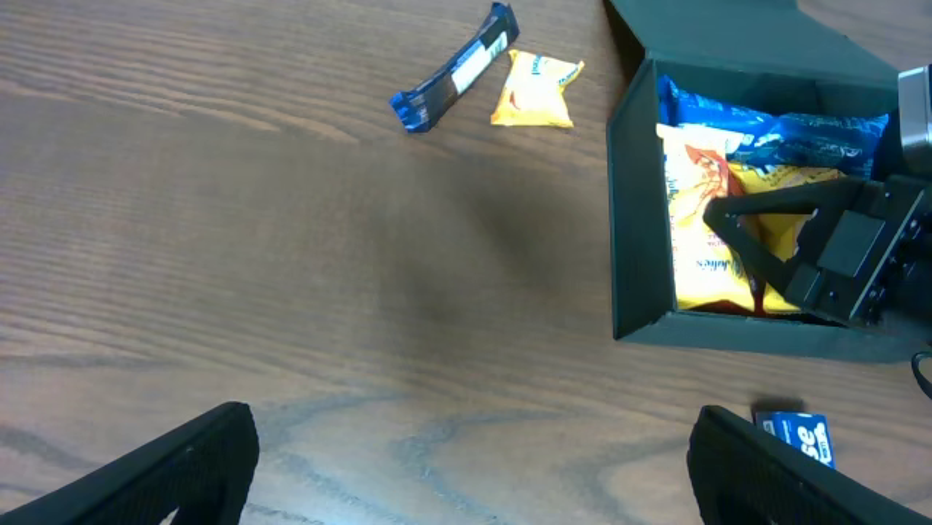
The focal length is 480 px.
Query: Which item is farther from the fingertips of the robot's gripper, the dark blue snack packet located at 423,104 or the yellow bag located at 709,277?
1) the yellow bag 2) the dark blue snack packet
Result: 2
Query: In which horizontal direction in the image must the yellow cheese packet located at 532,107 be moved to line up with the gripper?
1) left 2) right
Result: 1
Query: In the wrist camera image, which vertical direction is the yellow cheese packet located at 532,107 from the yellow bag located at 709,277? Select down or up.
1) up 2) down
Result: 1
